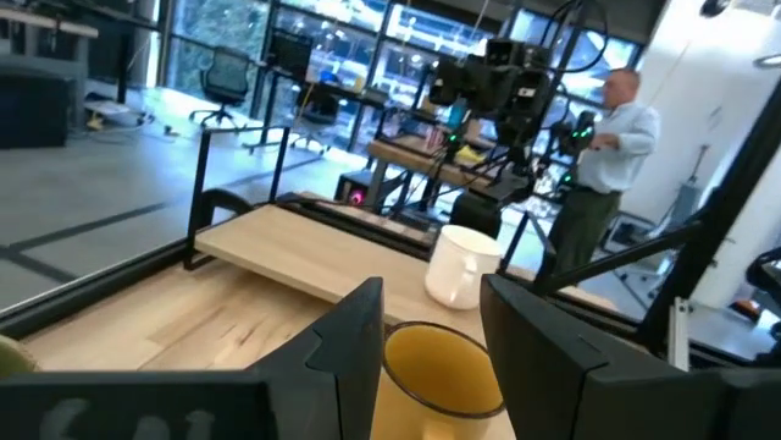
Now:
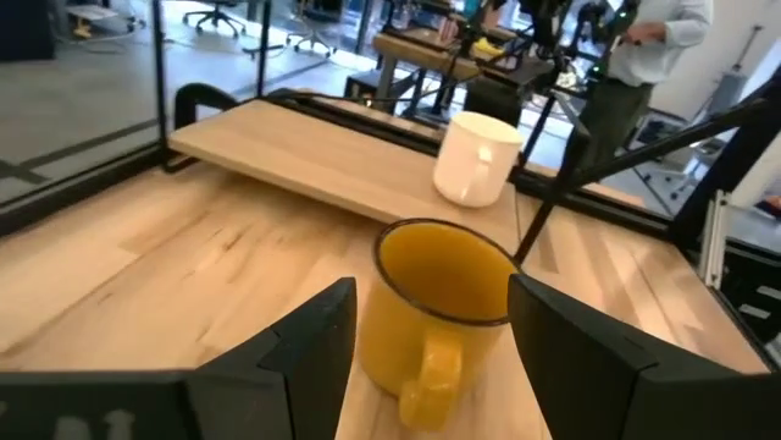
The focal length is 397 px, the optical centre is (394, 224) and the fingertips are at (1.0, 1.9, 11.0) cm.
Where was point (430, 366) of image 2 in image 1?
out of view
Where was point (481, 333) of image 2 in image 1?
[470, 425]
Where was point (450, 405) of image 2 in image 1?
out of view
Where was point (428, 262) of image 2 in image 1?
[424, 360]
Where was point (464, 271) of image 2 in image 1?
[455, 370]
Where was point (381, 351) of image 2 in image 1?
[387, 437]
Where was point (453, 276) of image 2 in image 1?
[445, 374]
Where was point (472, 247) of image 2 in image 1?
[462, 349]
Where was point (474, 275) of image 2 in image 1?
[463, 375]
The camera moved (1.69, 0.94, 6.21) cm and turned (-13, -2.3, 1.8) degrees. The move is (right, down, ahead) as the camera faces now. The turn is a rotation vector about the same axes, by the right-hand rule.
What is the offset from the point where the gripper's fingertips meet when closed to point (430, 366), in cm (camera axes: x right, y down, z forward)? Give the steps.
Match in image 1: out of view, so can't triangulate
Depth ~ 22.2 cm
Right of the camera = (x - centre x) * depth / focal length = (430 - 394) * 22.2 / 397 = 2.0 cm
Down from the camera = (y - centre y) * depth / focal length = (366 - 224) * 22.2 / 397 = 7.9 cm
Offset = (right, down, depth) - fingertips = (2.0, 7.9, 22.2) - (1.0, 1.9, 11.0) = (1.0, 6.0, 11.2) cm
If I closed now, would that point be between the fingertips? no
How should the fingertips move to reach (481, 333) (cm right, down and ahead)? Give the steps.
Match in image 1: (470, 425)
Lens distortion: small, but the point shifts too little to triangulate reliably
Depth ~ 23.4 cm
Right of the camera = (x - centre x) * depth / focal length = (481 - 394) * 23.4 / 397 = 5.1 cm
Down from the camera = (y - centre y) * depth / focal length = (333 - 224) * 23.4 / 397 = 6.4 cm
Offset = (right, down, depth) - fingertips = (5.1, 6.4, 23.4) - (1.0, 1.9, 11.0) = (4.1, 4.5, 12.4) cm
If I closed now, would that point be between the fingertips? no
